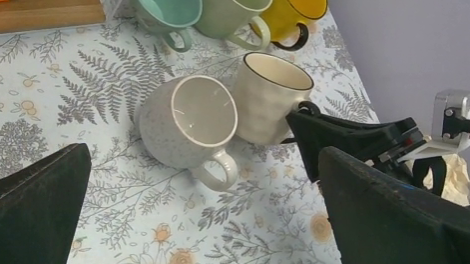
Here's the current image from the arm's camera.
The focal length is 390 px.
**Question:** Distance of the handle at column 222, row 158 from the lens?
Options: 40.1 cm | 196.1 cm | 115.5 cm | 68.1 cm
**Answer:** 40.1 cm

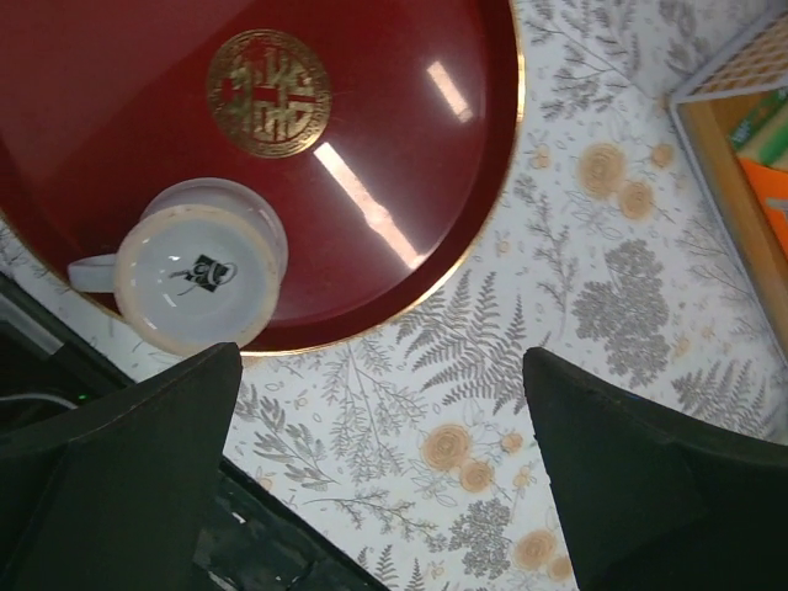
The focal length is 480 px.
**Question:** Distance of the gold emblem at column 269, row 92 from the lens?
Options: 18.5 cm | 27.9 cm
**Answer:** 27.9 cm

